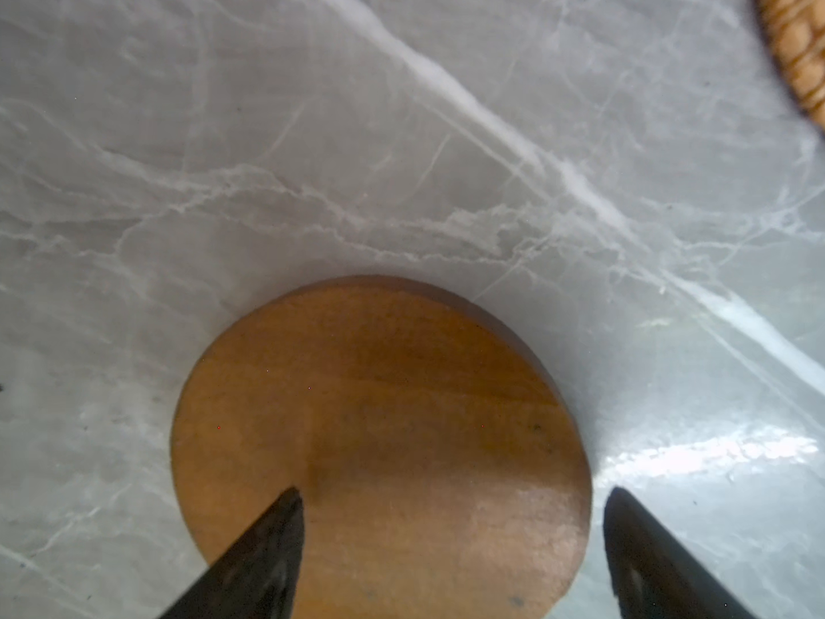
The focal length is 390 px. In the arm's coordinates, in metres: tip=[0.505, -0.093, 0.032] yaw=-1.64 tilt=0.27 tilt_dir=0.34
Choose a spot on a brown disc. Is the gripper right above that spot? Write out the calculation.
Brown disc: at (360, 396)
Where the gripper would land: (452, 508)
Offset right in the image ≈ -0.023 m
Offset up in the image ≈ 0.027 m
Image right, in the arm's axes = (cos(yaw), sin(yaw)) = (cos(-1.64), sin(-1.64)) = (-0.069, -0.998)
Image up, in the arm's axes = (-sin(yaw), cos(yaw)) = (0.998, -0.069)
Move = offset right · image right + offset up · image up = -0.023 · (-0.069, -0.998) + 0.027 · (0.998, -0.069) = (0.029, 0.021) m
New position = tip + move = (0.505, -0.093) + (0.029, 0.021) = (0.534, -0.072) m
Distance to move = √(0.029² + 0.021²) = 0.036 m
Lined up (within 0.02 m)? 0.036 ≥ 0.02, so no
